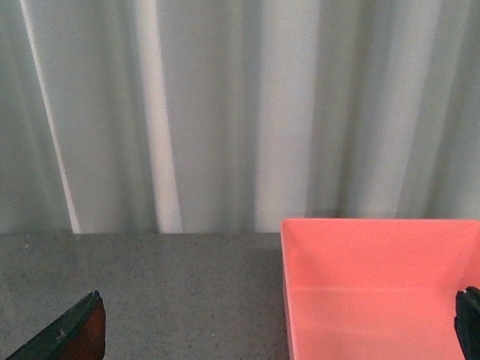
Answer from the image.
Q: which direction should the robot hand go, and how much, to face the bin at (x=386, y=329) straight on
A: Right by 167 mm and down by 304 mm
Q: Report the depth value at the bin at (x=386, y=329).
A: 495 mm
